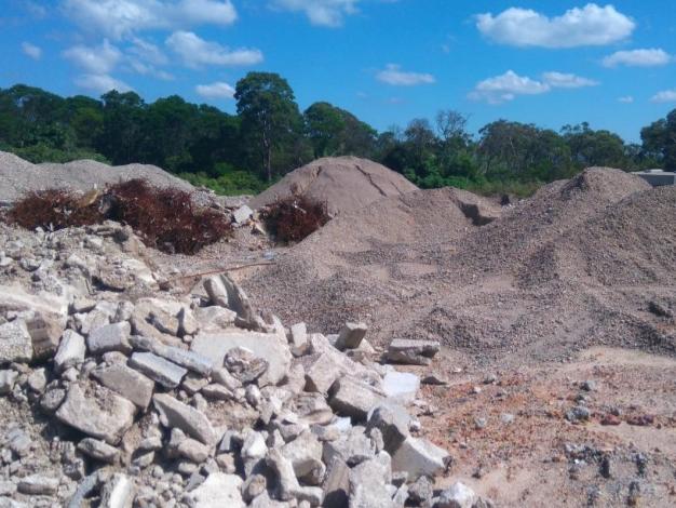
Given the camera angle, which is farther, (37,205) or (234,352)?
(37,205)

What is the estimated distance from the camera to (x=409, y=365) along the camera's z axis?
6.87 metres

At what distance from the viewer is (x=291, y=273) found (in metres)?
9.81

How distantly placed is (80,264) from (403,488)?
529cm

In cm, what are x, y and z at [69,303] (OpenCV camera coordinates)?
(-224, 41, 642)

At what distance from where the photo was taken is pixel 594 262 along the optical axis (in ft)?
28.7

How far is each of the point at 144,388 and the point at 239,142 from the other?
2704cm

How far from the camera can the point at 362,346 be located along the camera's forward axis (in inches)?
278

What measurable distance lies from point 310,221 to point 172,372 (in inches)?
358

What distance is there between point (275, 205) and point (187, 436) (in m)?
9.92

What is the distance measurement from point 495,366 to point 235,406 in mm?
2965

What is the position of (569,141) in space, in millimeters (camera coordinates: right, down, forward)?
(8901, -4336, 29516)

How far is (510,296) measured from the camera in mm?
8195

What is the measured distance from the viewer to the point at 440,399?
5.96 meters

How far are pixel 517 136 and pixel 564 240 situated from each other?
21952 millimetres

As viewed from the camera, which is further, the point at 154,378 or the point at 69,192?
the point at 69,192

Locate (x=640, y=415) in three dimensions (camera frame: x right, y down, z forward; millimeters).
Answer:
(2000, 1066, 5070)

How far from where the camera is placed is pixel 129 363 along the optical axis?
456cm

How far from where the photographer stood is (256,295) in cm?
924

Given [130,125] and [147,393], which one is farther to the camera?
[130,125]

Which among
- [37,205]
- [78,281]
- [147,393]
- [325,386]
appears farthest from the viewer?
[37,205]

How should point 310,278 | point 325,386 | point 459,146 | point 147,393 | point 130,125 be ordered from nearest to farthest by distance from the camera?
point 147,393 < point 325,386 < point 310,278 < point 459,146 < point 130,125

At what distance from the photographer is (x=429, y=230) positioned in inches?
528
